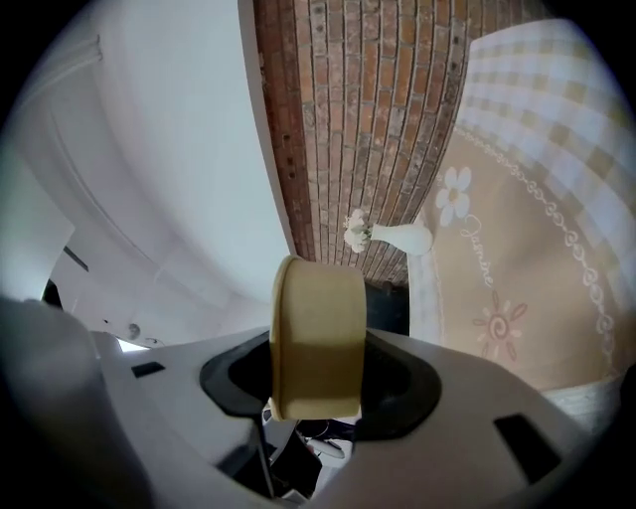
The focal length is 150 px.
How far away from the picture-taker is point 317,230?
40.86 inches

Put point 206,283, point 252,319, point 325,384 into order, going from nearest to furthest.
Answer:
point 325,384, point 206,283, point 252,319

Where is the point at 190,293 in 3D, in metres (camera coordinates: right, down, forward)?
(-2.001, 0.631, 1.836)

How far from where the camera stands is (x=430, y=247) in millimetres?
425

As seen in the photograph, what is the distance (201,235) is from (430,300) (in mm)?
1825

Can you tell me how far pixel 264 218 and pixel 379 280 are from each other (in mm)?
1111

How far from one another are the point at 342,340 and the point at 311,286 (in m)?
0.041

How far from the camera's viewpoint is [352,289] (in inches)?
3.94

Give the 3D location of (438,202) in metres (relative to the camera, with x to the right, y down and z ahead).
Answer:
(0.388, -0.166, 0.405)

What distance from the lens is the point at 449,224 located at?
339mm

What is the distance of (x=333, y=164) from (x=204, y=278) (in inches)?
101.24

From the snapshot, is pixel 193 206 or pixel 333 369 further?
pixel 193 206

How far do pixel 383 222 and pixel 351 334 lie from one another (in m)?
0.845

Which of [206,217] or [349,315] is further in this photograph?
[206,217]

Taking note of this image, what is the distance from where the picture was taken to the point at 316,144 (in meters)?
0.595

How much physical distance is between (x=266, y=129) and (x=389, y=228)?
2.116 feet

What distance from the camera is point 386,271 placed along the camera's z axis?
119.7cm

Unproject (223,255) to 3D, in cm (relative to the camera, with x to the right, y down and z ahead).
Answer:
(-110.9, 3.8, 153.2)

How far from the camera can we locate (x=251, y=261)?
1424 millimetres

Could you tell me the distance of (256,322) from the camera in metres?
2.670

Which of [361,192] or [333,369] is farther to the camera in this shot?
[361,192]

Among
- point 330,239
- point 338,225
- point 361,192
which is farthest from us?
point 330,239

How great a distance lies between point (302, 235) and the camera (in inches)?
44.29
